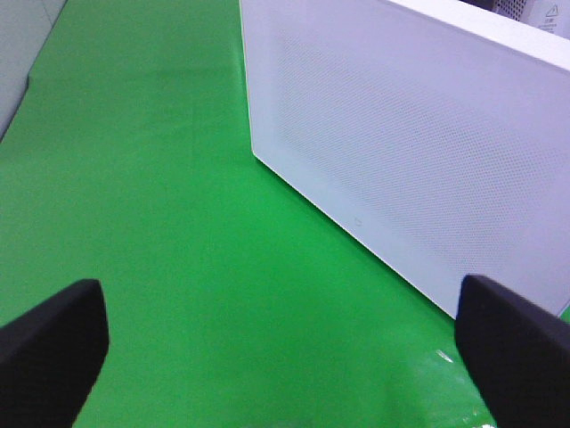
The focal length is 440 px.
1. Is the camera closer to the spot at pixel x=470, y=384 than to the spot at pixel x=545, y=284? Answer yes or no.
no
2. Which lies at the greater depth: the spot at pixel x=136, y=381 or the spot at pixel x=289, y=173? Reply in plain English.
I'd go with the spot at pixel x=289, y=173.
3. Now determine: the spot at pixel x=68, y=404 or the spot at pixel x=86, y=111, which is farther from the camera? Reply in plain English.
The spot at pixel x=86, y=111 is further away.
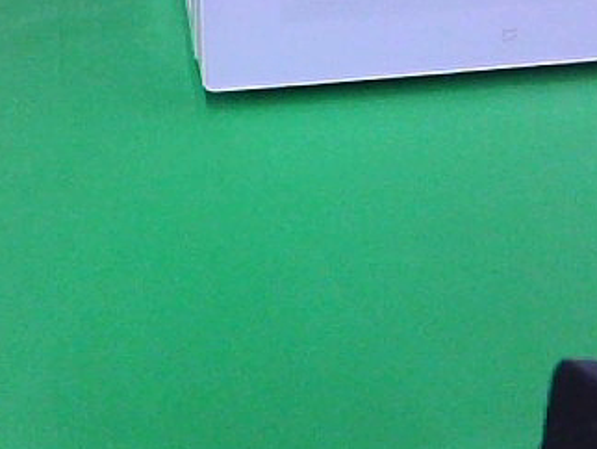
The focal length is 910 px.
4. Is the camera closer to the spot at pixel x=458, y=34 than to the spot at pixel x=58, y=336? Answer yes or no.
no
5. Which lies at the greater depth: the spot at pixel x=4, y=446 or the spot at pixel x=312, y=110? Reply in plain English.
I'd go with the spot at pixel x=312, y=110.
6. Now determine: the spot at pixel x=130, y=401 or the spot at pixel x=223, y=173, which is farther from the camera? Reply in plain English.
The spot at pixel x=223, y=173 is further away.
